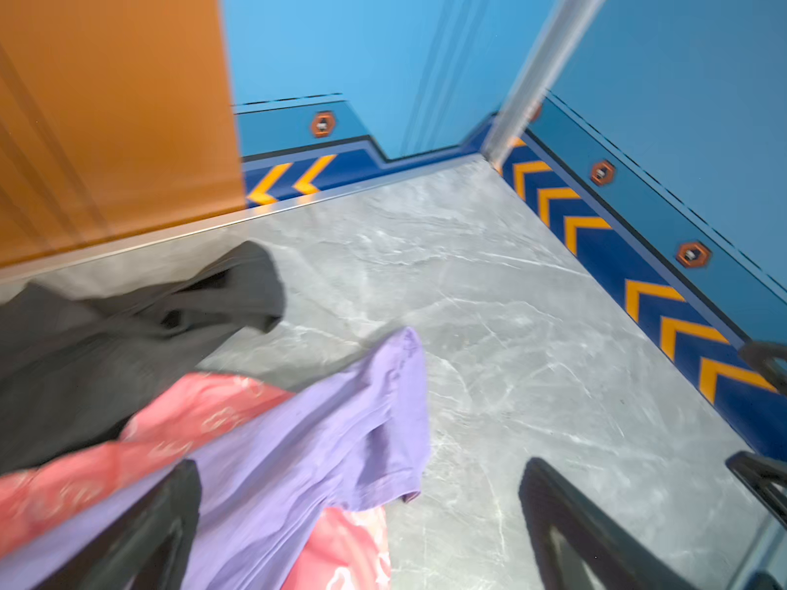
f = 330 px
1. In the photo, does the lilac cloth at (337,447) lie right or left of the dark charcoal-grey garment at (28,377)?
right
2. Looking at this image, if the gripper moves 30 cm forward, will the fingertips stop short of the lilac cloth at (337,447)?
No.
